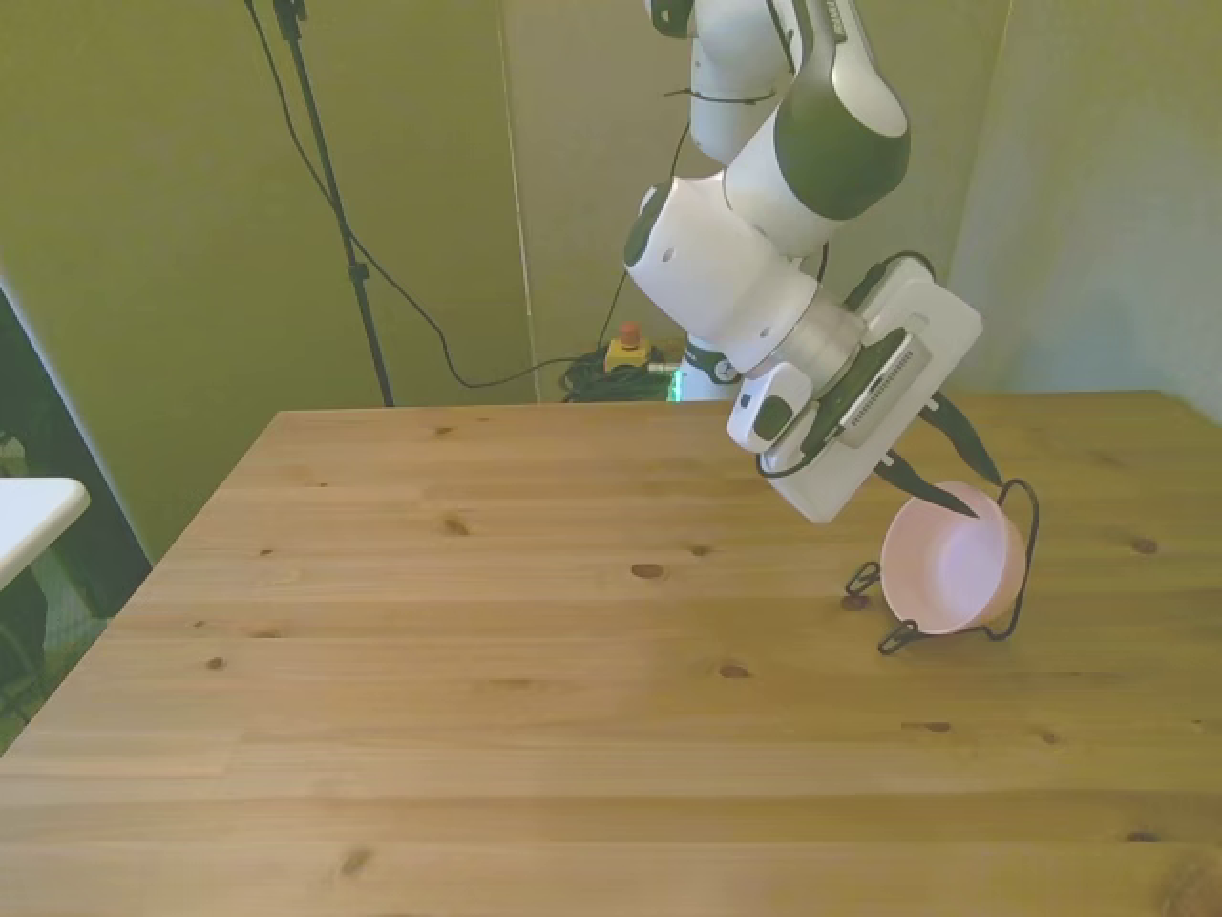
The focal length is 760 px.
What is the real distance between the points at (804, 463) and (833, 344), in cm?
9.3
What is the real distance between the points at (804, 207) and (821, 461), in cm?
18.3
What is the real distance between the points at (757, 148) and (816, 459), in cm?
22.9
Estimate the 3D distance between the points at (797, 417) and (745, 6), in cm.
34.7
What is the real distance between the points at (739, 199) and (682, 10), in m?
0.365
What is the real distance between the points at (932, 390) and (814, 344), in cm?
10.9
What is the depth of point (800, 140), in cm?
49.3
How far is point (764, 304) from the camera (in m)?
0.525
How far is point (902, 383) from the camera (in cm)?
56.2
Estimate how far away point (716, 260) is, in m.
0.515
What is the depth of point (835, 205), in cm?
51.5
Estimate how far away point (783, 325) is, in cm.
52.5
